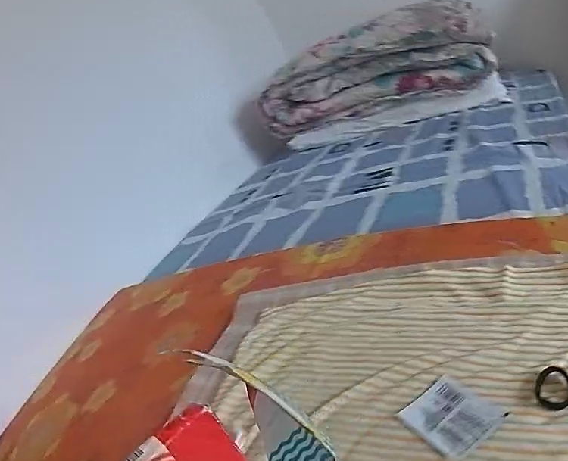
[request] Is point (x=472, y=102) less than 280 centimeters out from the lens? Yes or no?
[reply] Yes.
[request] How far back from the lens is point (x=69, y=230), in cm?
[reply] 99.8 centimeters.
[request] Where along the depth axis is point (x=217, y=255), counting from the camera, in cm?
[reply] 100.8 centimeters.
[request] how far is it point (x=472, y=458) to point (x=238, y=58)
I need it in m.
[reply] 1.608 meters.
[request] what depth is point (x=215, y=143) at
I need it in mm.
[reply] 1465 millimeters.
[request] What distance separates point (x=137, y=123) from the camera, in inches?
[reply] 48.1 inches.
